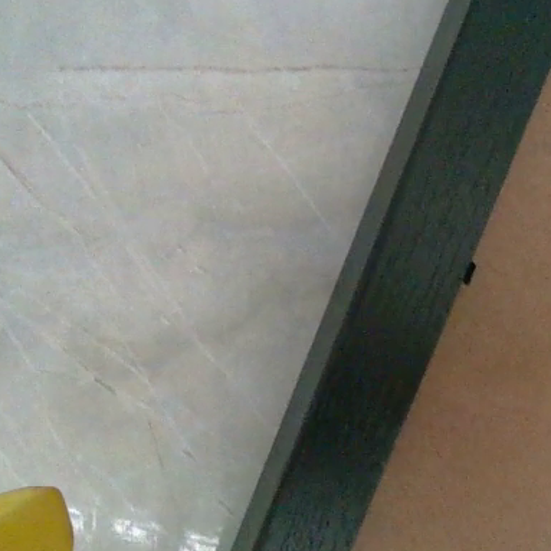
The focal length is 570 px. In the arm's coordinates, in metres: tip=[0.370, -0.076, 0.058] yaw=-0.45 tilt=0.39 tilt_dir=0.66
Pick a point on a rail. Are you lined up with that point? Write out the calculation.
Rail: pixel (384, 374)
Where the gripper would land: (329, 462)
Gap right in the image ≈ 0.011 m
Gap up in the image ≈ 0.018 m
Image right, in the arm's axes = (cos(yaw), sin(yaw)) = (cos(-0.45), sin(-0.45)) = (0.900, -0.435)
Image up, in the arm's axes = (-sin(yaw), cos(yaw)) = (0.435, 0.900)
Move = gap right × image right + gap up × image up = 0.011 × (0.900, -0.435) + 0.018 × (0.435, 0.900) = (0.018, 0.011) m
Goal = tip + move = (0.370, -0.076) + (0.018, 0.011) = (0.388, -0.065) m
Length of the move = √(0.018² + 0.011²) = 0.021 m
Lined up (within 0.02 m)? 0.021 ≥ 0.02, so no
